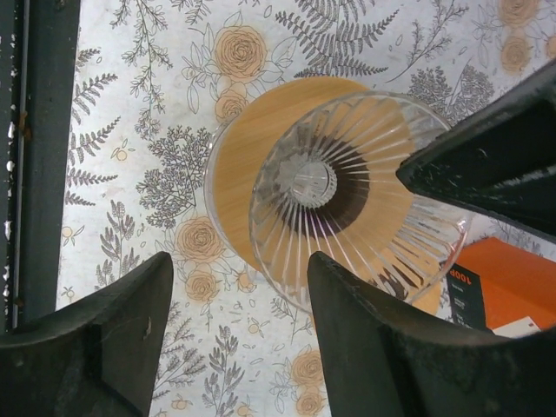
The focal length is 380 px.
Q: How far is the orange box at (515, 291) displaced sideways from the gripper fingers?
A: 210 mm to the right
